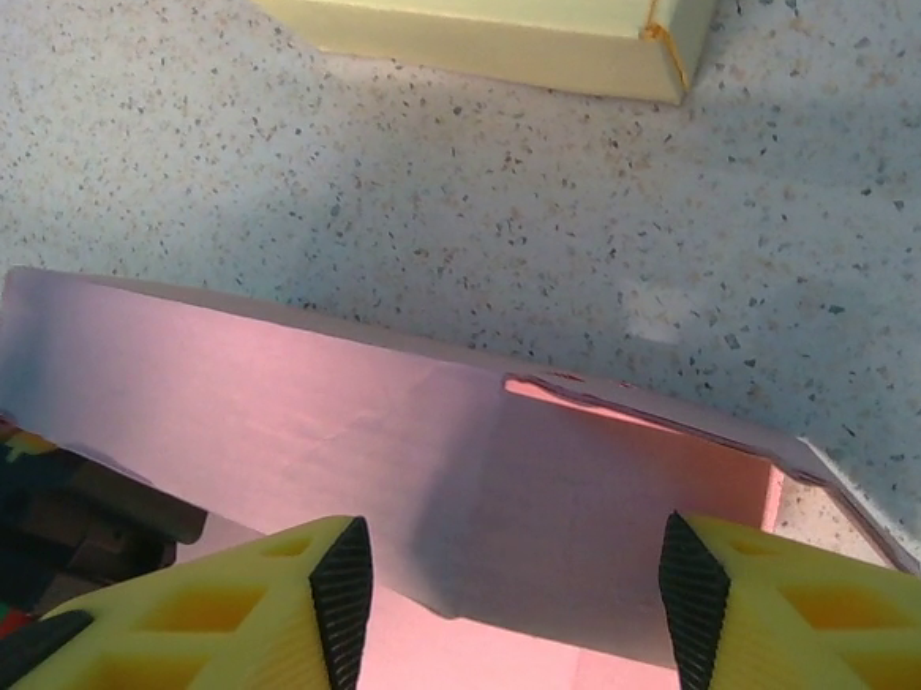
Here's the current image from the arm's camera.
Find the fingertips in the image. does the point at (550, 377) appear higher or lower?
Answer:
higher
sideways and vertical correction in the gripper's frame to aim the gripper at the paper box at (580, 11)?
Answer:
right by 1.6 centimetres, up by 7.3 centimetres
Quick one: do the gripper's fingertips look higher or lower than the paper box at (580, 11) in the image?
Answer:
lower
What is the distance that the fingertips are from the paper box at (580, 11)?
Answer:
about 12.9 centimetres
